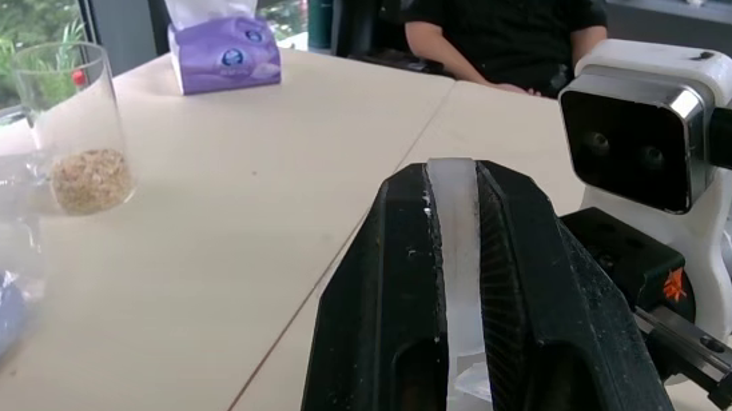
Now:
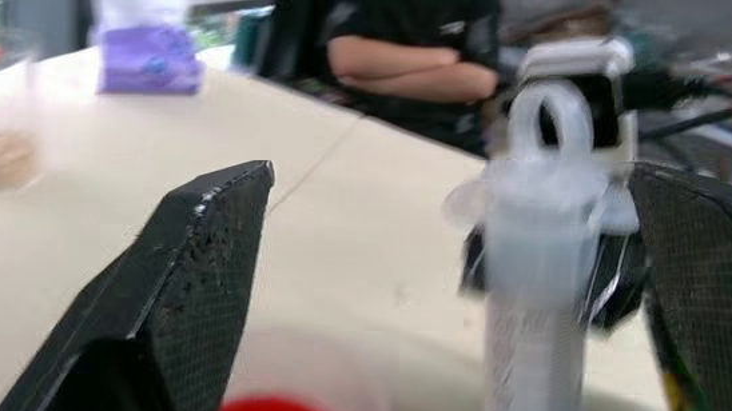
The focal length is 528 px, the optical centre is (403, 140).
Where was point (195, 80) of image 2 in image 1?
[277, 67]
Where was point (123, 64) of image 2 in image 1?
[200, 62]
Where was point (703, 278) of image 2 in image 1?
on the gripper
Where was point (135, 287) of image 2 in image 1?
on the gripper
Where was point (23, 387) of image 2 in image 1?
on the gripper
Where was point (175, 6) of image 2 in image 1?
out of view
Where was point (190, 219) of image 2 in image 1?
on the gripper
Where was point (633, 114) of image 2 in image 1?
moved
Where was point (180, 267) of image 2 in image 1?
on the gripper
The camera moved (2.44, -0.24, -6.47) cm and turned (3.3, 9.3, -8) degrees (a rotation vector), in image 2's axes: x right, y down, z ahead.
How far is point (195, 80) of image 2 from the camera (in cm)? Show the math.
Match in image 1: (277, 67)
Lens distortion: small
With the camera's turn undone = (277, 67) rotated by (-3.3, -9.3, 8) degrees = (194, 71)
Disparity in y = 71 - 80 = -9 px, too small to triangulate
Depth by eye ≈ 66.1 cm
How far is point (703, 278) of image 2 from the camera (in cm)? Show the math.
Match in image 1: it moves with the camera, so can't triangulate
Depth by eye ≈ 7.7 cm
